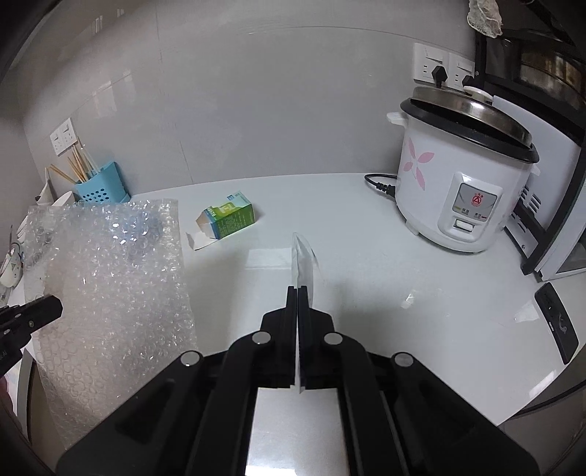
Question: The green carton at (228, 219) and point (394, 86): distance in millimetres? A rough figure will do. Return JSON.
Answer: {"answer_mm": 414}

Question: Give a pixel on the white rice cooker, and its distance along the optical axis in millimetres. Return JSON.
Answer: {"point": [462, 182], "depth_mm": 221}

